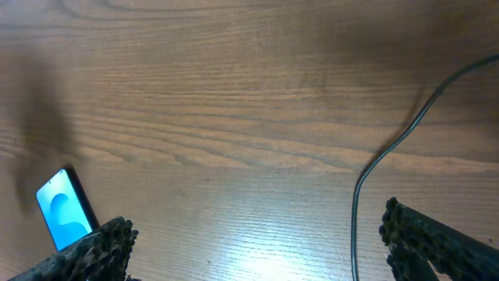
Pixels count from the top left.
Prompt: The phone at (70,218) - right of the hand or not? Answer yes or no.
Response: no

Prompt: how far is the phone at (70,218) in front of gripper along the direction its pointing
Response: 20.0cm forward.

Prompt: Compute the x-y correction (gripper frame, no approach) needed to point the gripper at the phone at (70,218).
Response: 24.8cm left / 17.5cm down.

